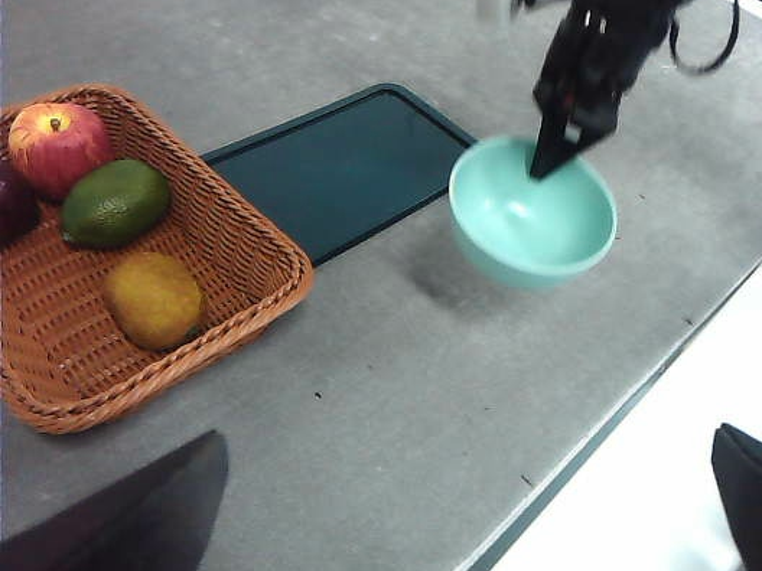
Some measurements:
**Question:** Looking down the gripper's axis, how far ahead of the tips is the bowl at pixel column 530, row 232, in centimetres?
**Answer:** 42 cm

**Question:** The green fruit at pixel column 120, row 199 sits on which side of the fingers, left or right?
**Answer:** Left

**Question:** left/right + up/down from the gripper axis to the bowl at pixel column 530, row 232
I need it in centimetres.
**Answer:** Right: 5 cm; down: 8 cm

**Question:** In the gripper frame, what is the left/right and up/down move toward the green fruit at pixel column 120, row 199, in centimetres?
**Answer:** Left: 26 cm; down: 4 cm

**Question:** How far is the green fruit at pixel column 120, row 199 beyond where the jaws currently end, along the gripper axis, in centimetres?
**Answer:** 37 cm

